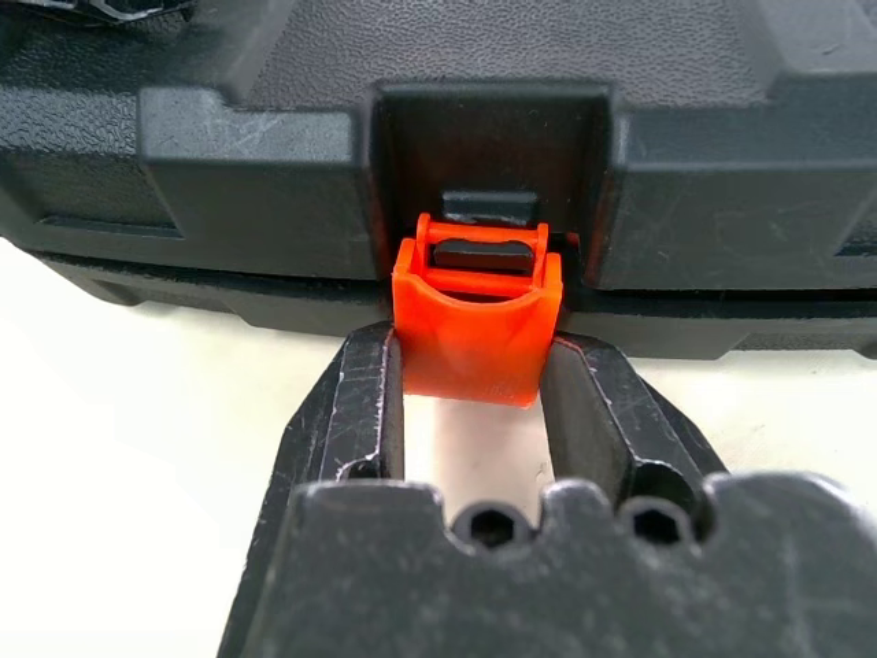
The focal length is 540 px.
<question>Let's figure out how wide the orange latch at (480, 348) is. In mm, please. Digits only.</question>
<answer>26</answer>
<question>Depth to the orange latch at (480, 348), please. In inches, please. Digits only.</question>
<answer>3.6</answer>
